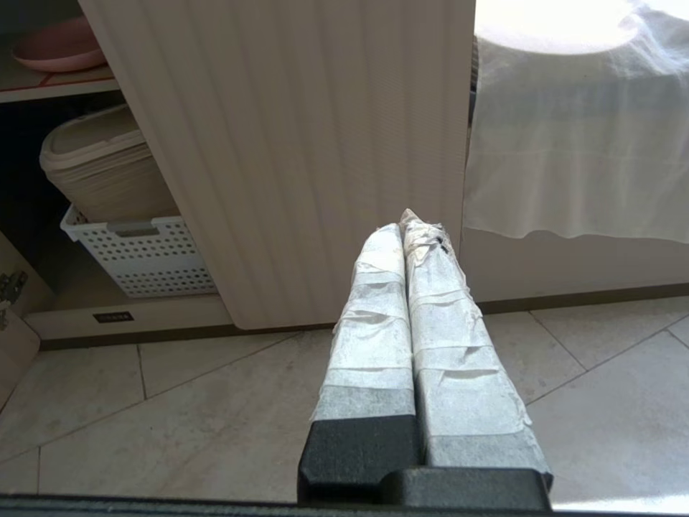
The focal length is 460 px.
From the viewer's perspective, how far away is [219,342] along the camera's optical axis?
92.1 centimetres

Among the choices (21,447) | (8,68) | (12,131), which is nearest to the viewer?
(8,68)

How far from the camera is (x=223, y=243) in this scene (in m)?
0.725

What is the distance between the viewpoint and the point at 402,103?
1.834ft

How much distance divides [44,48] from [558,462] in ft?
3.412

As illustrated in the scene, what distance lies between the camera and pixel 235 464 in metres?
0.747

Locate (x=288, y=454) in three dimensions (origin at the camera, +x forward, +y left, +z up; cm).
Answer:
(74.5, 9.1, -31.9)

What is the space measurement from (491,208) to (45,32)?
2.549ft

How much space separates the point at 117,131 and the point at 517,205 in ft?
2.067

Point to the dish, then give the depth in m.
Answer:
[58,44], 0.770 m

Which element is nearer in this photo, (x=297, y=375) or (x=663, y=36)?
(x=663, y=36)

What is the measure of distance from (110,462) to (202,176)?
51.7 cm

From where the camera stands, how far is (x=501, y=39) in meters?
0.574

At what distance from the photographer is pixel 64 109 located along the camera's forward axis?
95.5cm

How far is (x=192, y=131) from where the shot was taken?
589 millimetres

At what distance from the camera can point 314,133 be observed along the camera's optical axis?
59.1cm

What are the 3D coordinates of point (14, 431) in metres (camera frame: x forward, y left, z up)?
(0.843, 0.594, -0.311)

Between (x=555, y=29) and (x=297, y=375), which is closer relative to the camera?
(x=555, y=29)
